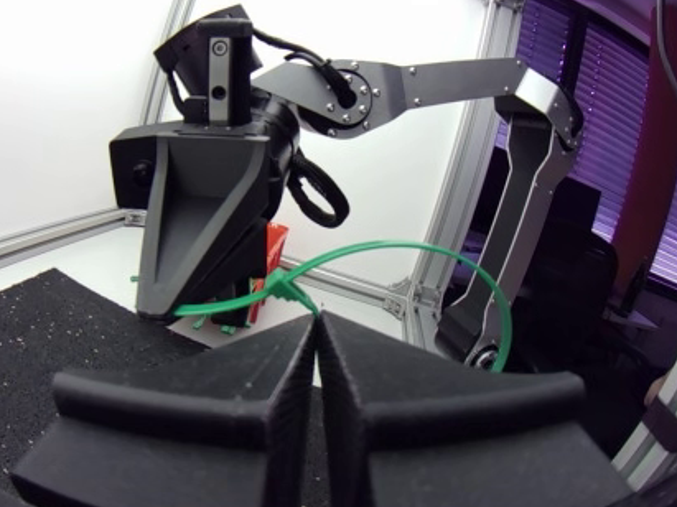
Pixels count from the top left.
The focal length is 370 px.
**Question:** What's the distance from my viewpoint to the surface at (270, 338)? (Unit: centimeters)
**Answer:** approx. 7.8 cm

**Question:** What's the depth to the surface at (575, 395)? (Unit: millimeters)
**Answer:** approx. 40 mm

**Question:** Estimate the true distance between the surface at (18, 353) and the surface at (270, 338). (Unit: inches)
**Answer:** approx. 16.7 in

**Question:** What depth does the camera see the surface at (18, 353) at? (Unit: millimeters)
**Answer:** approx. 300 mm

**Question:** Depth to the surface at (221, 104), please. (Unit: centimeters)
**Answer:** approx. 14.4 cm

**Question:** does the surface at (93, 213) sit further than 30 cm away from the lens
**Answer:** yes

